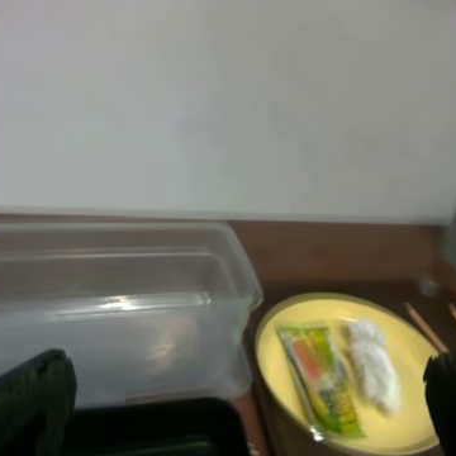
Determine if the pale-yellow plate at (x=400, y=435) is positioned left of the end effector. Answer yes or no.
No.
how far forward along the approach axis is the pale-yellow plate at (x=400, y=435) relative to the finger tips
Measure in meters.
0.159 metres.
The pale-yellow plate at (x=400, y=435): how far above or below the gripper axis, as the wrist camera sees it? Measure in meters.
0.231 metres down.
